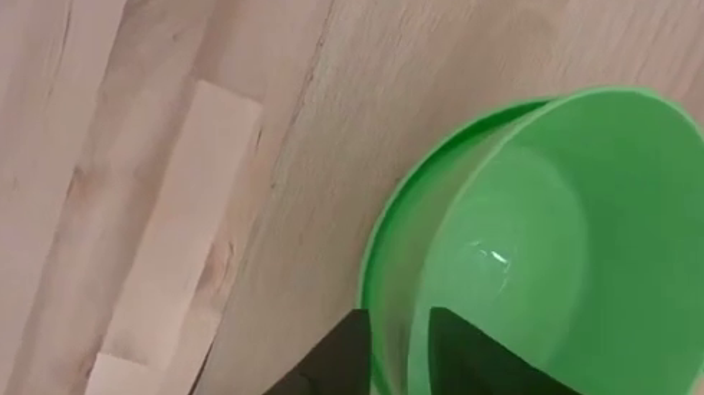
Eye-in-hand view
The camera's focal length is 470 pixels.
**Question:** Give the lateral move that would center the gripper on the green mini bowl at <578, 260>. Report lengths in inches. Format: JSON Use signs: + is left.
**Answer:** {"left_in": -3.0}

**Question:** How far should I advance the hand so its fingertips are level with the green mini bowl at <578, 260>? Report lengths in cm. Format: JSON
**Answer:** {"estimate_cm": 7.1}

